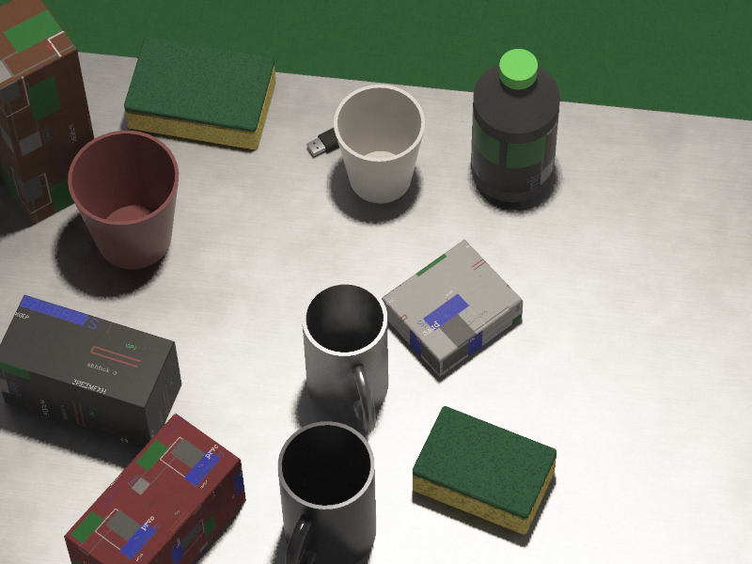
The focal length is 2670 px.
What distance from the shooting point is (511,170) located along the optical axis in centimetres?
217.6

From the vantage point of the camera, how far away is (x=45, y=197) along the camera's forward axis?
7.191 ft

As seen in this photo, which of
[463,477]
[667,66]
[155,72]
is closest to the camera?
[463,477]

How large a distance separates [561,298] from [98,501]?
42.5cm

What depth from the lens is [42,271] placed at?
2.193m

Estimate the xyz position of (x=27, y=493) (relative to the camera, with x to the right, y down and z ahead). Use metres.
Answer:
(-0.273, 0.166, 2.094)

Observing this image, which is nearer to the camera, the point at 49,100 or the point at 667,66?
the point at 49,100

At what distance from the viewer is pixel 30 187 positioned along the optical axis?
2.167m

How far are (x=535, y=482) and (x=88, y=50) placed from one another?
1.501m

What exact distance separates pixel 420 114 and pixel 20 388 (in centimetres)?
39.1

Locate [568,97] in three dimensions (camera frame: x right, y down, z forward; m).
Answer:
(0.242, -0.232, 3.355)

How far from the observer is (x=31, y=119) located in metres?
2.092

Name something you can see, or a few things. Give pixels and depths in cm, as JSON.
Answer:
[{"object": "sponge", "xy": [484, 469], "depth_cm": 205.9}]

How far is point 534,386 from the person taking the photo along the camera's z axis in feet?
7.004

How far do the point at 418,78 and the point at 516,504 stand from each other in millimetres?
1396

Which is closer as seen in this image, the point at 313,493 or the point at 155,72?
the point at 313,493

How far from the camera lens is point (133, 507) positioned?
200.4 cm

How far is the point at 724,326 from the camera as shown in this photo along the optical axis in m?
2.159
